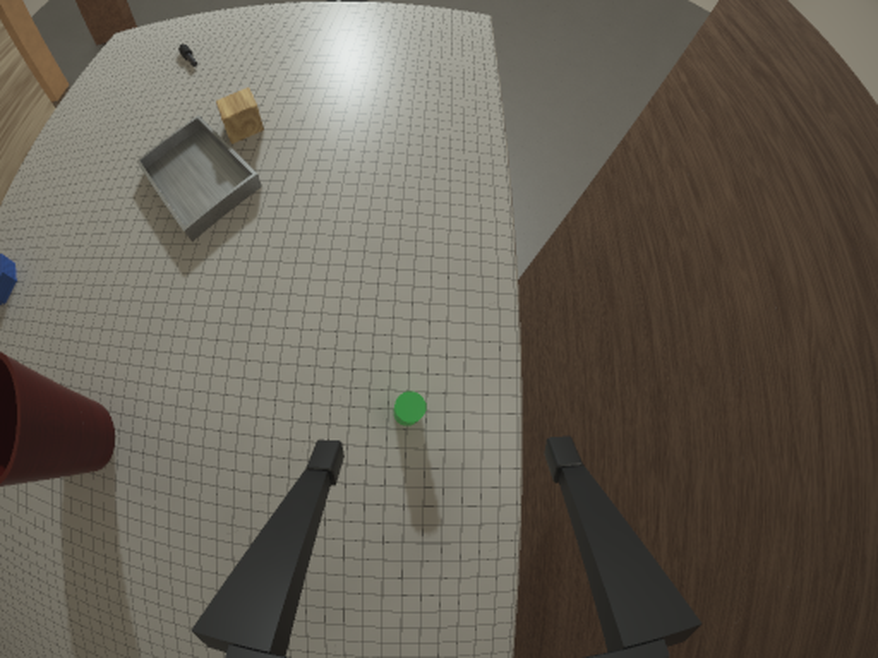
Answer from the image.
Give the sideways, vertical and forward/back distances from the fingertips to the cube. [inches] Tell me briefly. -> Approximately 5.9 inches left, 5.9 inches up and 6.6 inches forward.
Please give the horizontal and the vertical move that line up the jaws with the tray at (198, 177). [inches] Tell me briefly. -> Approximately 7.2 inches left and 4.2 inches up.
Operator check: the cap left or right of TCP? Tell me briefly. -> Hmm, left.
